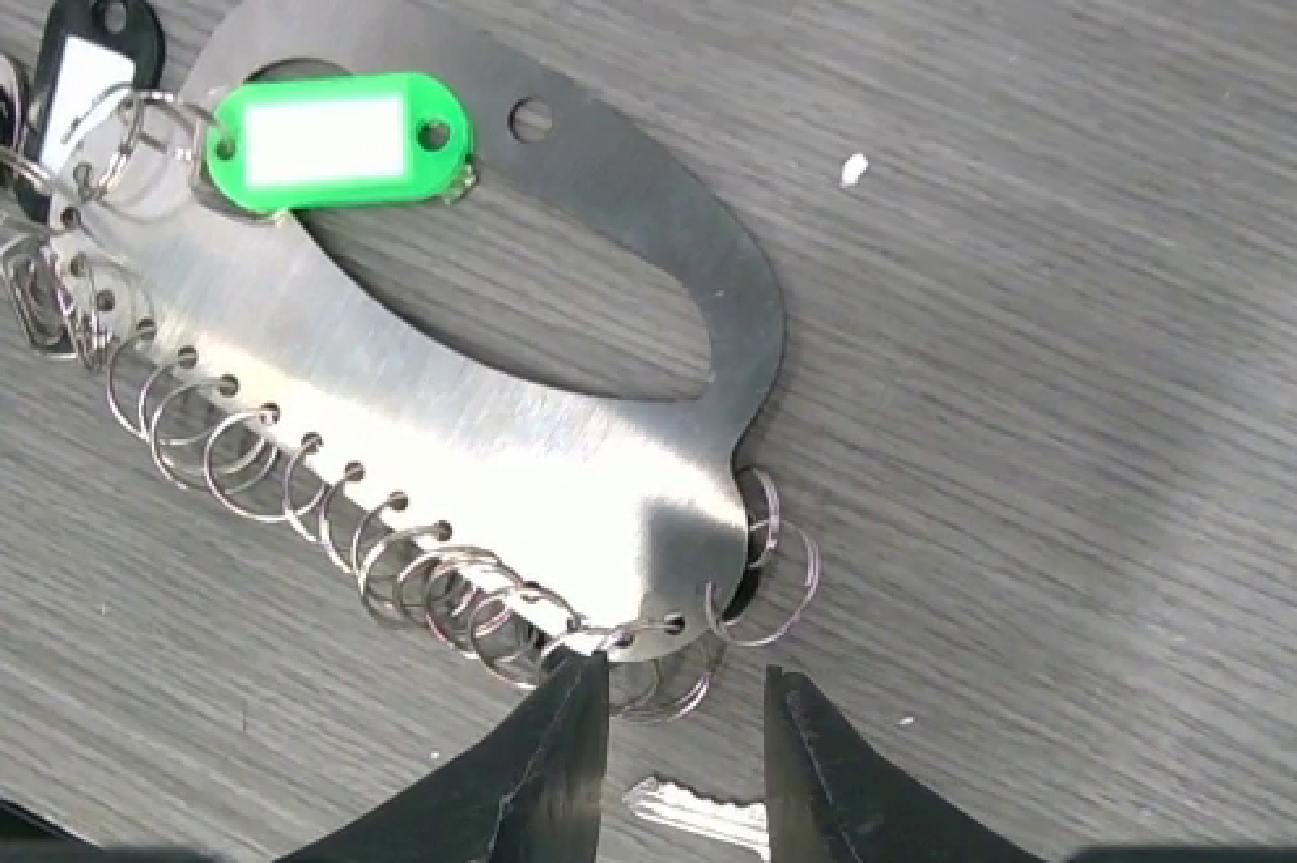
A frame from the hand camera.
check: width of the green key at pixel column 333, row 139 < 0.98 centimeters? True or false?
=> false
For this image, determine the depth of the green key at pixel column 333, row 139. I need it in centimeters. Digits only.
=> 18.1
